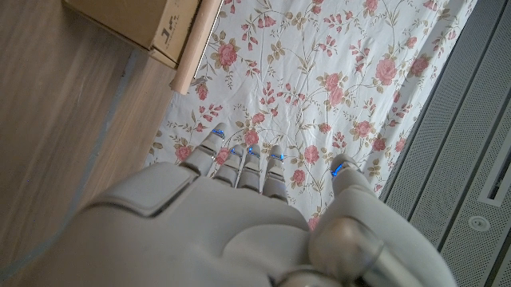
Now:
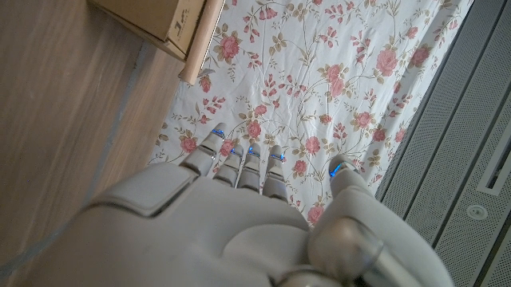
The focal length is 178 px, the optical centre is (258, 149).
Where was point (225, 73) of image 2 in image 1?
[222, 81]
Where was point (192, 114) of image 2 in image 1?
[188, 122]
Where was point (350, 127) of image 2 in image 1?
[349, 136]
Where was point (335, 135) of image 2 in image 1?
[335, 144]
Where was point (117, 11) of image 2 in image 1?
[97, 16]
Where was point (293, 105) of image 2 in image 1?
[291, 114]
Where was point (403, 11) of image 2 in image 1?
[402, 21]
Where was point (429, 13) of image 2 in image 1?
[427, 23]
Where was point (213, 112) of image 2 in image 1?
[210, 119]
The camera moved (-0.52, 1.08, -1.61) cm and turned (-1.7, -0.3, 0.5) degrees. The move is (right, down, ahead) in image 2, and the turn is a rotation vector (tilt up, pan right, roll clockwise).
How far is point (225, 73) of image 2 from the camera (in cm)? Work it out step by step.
Same point in image 1: (222, 81)
Lens distortion: small, but non-square pixels can throw off triangulation
Depth ≈ 55.8 cm
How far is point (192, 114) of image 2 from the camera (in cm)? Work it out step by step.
Same point in image 1: (188, 122)
Lens distortion: small
Corrected for the turn = (188, 122) rotated by (1.7, 0.3, -0.5) degrees = (188, 117)
Shift in x = 188 − 192 = -4 px, too small to triangulate
Depth ≈ 55.8 cm
